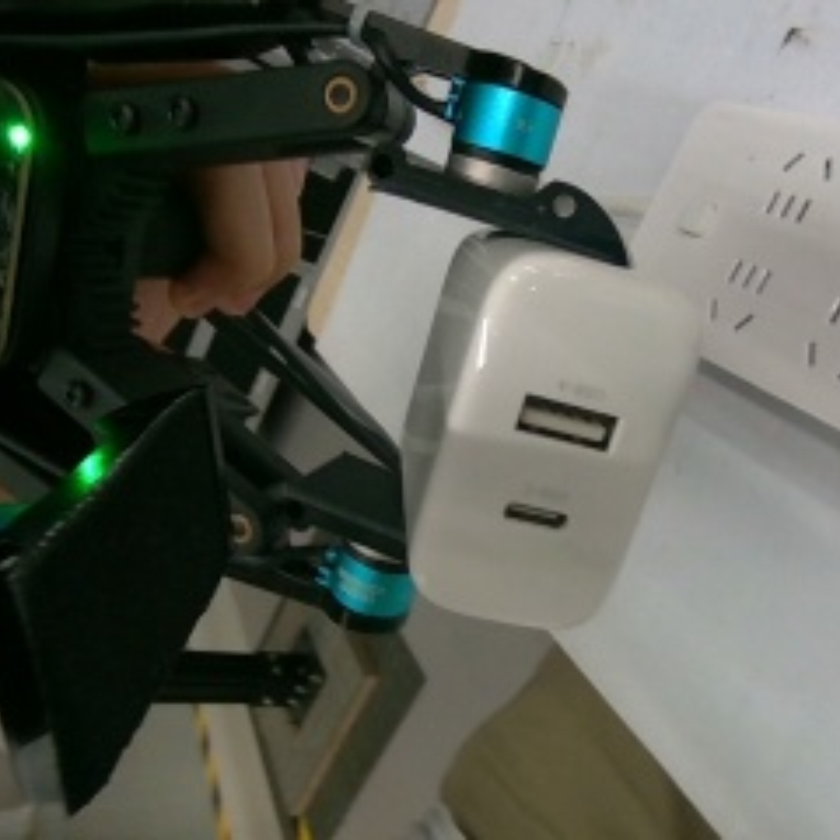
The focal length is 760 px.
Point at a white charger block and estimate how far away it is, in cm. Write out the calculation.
Position in the image: (558, 358)
Edges: (484, 619), (589, 259)
Apparent size = √((589 - 484)² + (619 - 259)²) = 375 px
True size ≈ 4.1 cm
Distance = focal length · true size / apparent size = 760 · 4.1 / 375 = 8.3 cm
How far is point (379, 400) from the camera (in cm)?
48.4
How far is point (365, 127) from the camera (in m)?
0.098
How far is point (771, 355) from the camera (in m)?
0.240
